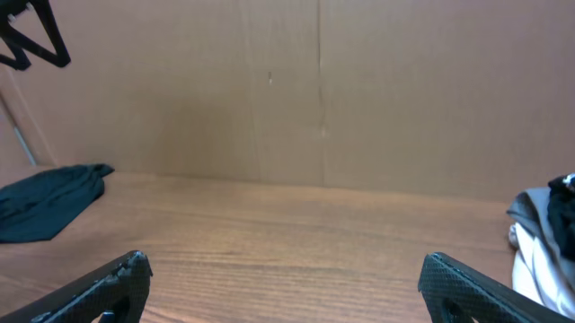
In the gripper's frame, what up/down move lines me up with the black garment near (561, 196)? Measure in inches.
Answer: 4 inches down
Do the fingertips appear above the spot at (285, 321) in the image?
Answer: yes
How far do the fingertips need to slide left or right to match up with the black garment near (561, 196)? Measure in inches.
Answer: 13 inches to the right
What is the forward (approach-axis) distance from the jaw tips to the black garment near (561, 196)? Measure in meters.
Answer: 0.23 meters
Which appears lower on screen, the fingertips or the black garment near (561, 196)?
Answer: the fingertips
